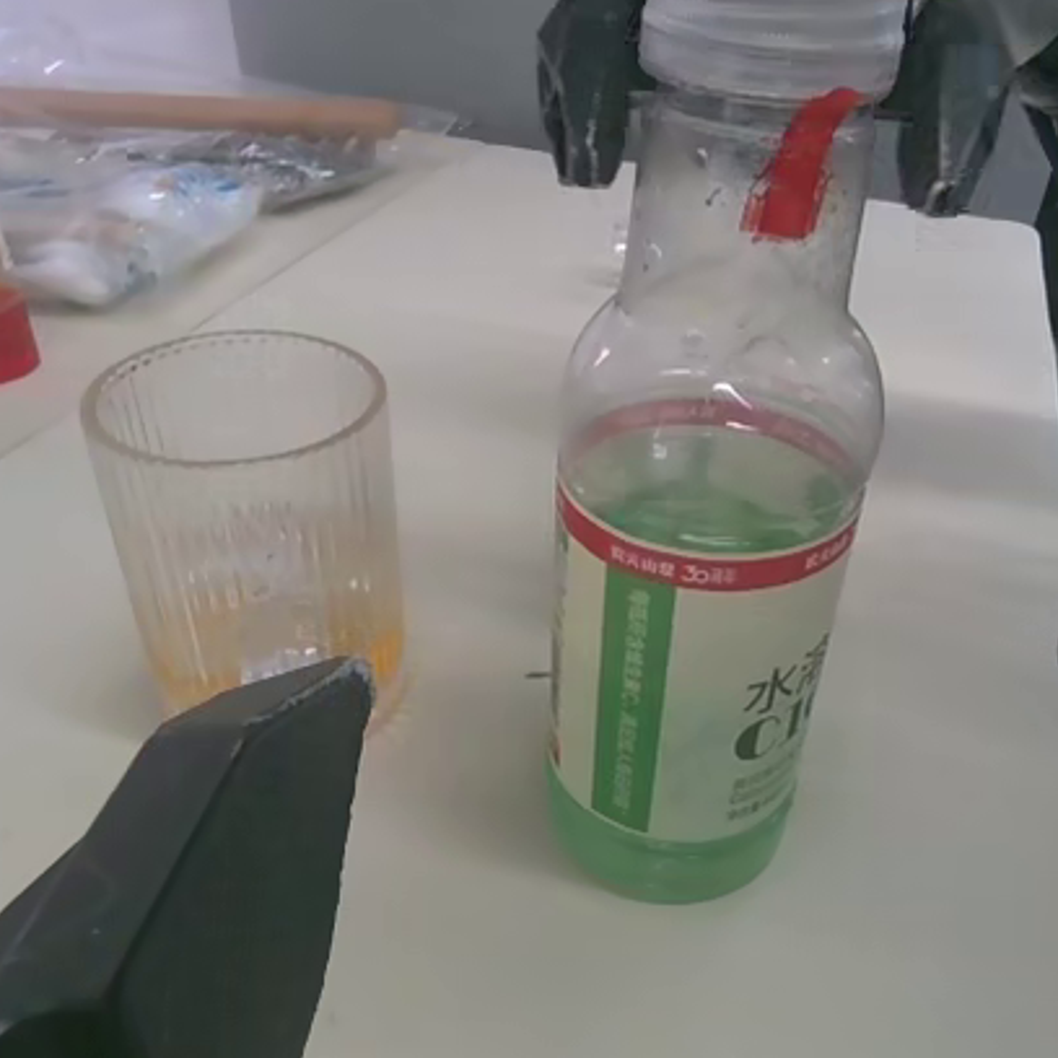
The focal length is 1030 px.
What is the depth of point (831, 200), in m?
0.16
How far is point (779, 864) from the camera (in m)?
0.25
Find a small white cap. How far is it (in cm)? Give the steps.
Position in the image: (737, 27)
Opposite edges: (644, 29), (903, 29)
Size in pixels = 903 - 644 = 259 px
Physical size ≈ 3.8 cm
Depth = focal length * physical size / size in pixels = 1030 * 3.8 / 259 = 15.1 cm
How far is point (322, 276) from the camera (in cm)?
52.6
